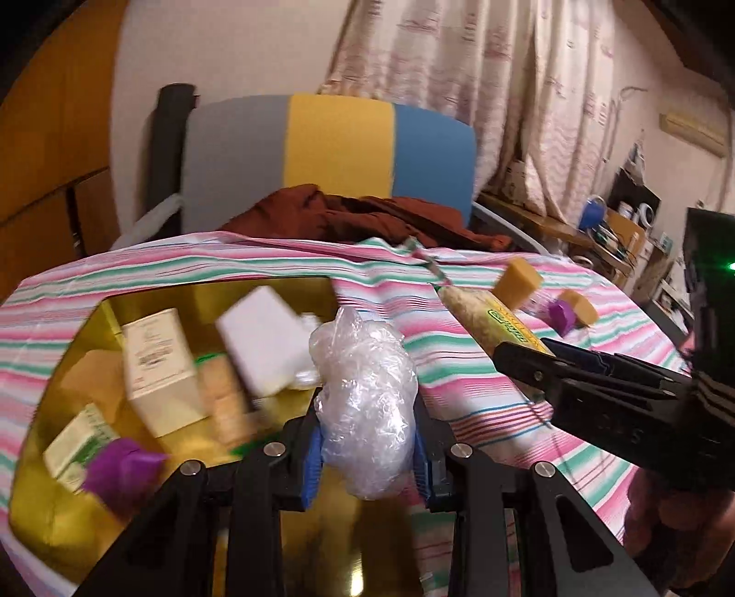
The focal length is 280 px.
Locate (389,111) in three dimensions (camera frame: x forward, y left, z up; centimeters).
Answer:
(82.4, -9.2, 77.3)

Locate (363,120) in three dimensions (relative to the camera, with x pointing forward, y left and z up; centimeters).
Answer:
(81.0, 0.4, 70.8)

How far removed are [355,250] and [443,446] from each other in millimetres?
384

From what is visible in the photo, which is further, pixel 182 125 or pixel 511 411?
pixel 182 125

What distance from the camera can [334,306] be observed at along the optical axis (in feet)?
0.842

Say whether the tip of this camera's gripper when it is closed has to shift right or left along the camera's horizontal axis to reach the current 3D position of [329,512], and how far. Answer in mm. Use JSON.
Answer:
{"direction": "left", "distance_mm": 23}

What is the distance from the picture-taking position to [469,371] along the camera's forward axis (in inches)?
10.55

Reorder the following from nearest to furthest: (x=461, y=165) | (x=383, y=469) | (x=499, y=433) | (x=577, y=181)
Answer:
(x=383, y=469) < (x=499, y=433) < (x=461, y=165) < (x=577, y=181)

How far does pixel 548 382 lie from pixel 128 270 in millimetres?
546

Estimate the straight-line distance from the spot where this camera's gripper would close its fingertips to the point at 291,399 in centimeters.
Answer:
11.0

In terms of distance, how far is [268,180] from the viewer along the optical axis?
0.826m

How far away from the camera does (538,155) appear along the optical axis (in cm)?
102.5

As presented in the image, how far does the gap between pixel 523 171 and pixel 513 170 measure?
0.090m

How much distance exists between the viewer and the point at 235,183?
803 millimetres

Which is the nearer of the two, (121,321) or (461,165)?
(121,321)

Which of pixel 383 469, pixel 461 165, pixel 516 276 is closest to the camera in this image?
pixel 383 469

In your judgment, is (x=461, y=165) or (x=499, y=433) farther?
(x=461, y=165)

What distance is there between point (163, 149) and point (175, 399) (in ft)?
3.588

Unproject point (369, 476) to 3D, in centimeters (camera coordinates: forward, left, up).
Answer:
(8.7, -0.1, -5.4)

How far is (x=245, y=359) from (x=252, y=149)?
87.8 centimetres

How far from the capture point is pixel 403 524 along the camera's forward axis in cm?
14.8

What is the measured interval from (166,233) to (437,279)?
3.153 ft

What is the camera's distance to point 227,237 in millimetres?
432

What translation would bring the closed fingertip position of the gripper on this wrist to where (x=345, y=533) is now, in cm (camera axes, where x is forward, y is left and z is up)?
(1.0, 1.2, -9.9)

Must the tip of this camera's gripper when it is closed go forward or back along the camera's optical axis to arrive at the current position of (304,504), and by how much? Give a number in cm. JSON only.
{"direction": "back", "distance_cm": 6.7}

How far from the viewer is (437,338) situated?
0.991ft

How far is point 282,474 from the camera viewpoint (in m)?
0.070
